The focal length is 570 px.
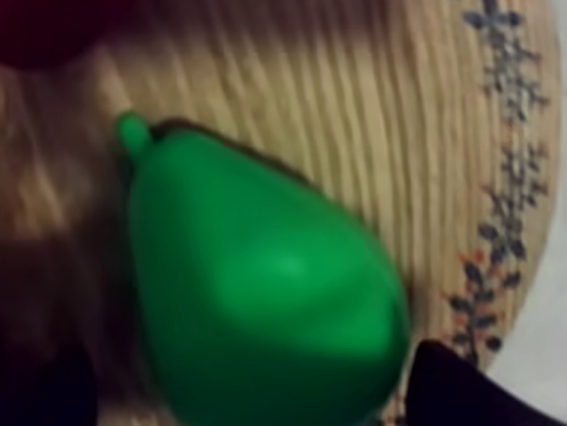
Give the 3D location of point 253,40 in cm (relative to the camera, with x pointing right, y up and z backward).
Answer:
(-0.8, 5.0, -15.7)

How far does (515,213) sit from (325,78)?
0.253 ft

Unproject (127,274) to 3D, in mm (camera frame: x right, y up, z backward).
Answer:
(-47, -19, -167)

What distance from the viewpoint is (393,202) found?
0.173 metres

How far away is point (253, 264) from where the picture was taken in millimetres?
118

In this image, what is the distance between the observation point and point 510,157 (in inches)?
6.83

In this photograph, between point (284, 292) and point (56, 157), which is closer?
point (284, 292)

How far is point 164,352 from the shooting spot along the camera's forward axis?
0.125m

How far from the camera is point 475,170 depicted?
0.174 meters

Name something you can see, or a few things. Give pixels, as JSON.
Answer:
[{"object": "small red fruit", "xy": [34, 3]}]

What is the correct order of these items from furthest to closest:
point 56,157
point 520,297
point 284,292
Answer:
point 520,297
point 56,157
point 284,292

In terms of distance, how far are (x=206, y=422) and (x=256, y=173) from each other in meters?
0.060

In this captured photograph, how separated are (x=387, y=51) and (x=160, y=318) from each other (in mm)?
101

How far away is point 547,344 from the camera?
0.215m

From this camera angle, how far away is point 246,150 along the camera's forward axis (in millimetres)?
164

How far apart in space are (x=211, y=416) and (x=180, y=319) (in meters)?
0.024

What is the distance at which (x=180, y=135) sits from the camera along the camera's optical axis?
0.144 meters
